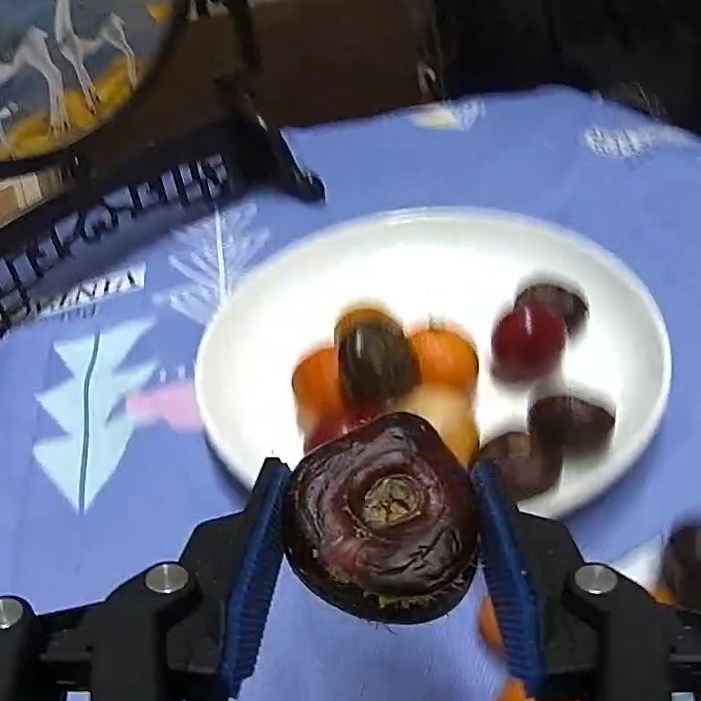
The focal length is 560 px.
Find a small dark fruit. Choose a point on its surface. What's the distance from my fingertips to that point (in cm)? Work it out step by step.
Where the fingertips would meet: at (378, 481), depth ≈ 13.1 cm
Small dark fruit: at (575, 426), depth ≈ 22.9 cm
Ahead = object depth - fingertip depth = 22.9 - 13.1 = 9.8 cm
Right of the fingertips ≈ 8.5 cm
Down from the fingertips ≈ 0.4 cm
Straight-line distance = sqrt(ahead^2 + right^2 + down^2) = sqrt(9.8^2 + 8.5^2 + 0.4^2) = 13.0 cm
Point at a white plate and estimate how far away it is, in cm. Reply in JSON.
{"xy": [459, 266], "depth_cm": 37.9}
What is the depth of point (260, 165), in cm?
53.2
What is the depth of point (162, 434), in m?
0.300
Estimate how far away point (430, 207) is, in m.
0.475
